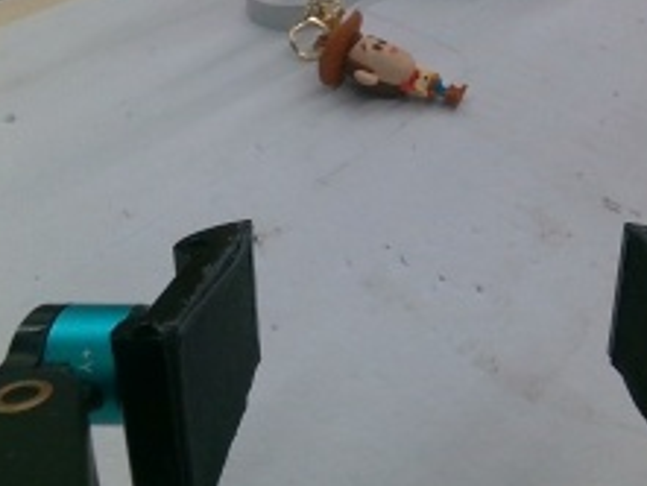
[INFO] the spot at (x=153, y=229) camera range: 0.260m
[INFO] farther from viewpoint the spot at (x=115, y=282) vs the spot at (x=332, y=16): the spot at (x=332, y=16)
[INFO] the spot at (x=610, y=7) distance from lens: 0.366m
